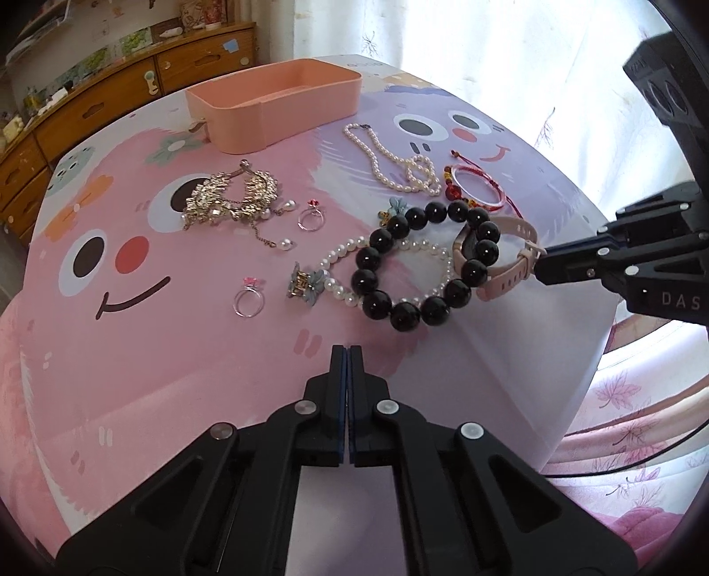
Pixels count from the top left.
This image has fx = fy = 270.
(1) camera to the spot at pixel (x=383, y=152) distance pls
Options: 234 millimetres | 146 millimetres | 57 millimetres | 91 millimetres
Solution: 234 millimetres
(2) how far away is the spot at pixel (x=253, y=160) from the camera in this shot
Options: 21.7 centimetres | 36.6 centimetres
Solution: 21.7 centimetres
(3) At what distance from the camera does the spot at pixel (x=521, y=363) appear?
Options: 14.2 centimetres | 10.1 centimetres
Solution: 14.2 centimetres
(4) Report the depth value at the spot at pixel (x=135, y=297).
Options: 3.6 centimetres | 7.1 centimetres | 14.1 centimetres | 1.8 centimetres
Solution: 14.1 centimetres
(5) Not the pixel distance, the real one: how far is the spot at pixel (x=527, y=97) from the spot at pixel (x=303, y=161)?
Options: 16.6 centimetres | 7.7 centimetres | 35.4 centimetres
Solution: 35.4 centimetres
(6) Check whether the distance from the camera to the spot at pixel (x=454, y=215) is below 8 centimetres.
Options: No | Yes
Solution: No
